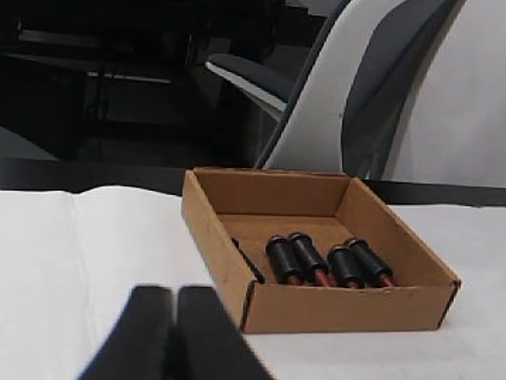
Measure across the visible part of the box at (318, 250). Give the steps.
Real span ≈ 16.6 cm
Edge pixels: (199, 250), (431, 250)
Span in pixels = 431 − 199 = 232 px
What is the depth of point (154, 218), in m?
0.554
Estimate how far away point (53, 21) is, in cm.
127.1
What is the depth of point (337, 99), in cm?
65.1
